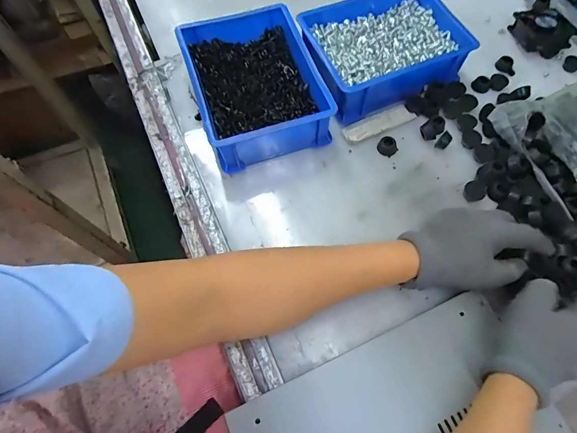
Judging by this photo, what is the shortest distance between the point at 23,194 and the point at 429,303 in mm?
679

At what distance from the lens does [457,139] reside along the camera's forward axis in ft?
1.453

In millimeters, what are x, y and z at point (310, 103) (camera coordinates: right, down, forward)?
(29, -139, 441)

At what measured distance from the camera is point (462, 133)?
1.461 ft

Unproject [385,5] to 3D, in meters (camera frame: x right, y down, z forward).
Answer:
(0.138, -0.298, 0.494)

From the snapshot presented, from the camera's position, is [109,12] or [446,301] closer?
[446,301]

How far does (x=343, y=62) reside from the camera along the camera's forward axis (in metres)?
0.446

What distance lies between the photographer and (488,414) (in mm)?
271

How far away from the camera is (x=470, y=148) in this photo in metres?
0.435

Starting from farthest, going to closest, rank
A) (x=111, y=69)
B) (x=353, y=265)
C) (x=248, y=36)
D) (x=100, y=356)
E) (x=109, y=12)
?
1. (x=111, y=69)
2. (x=109, y=12)
3. (x=248, y=36)
4. (x=353, y=265)
5. (x=100, y=356)

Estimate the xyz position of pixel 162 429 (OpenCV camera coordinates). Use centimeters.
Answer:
(-14.4, 24.7, 42.8)

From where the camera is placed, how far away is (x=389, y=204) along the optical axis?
0.417m

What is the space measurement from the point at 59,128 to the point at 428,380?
1.312 metres

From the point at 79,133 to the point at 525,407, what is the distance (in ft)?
4.528

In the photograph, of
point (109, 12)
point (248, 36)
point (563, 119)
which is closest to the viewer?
point (563, 119)

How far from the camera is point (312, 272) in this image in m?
0.333

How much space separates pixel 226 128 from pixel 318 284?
217 millimetres

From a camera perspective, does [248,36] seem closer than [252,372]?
No

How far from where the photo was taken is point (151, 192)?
1.458 meters

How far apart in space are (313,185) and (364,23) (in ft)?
0.804

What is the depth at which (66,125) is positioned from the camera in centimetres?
122.0

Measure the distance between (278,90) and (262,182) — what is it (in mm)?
122

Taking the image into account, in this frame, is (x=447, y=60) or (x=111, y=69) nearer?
(x=447, y=60)
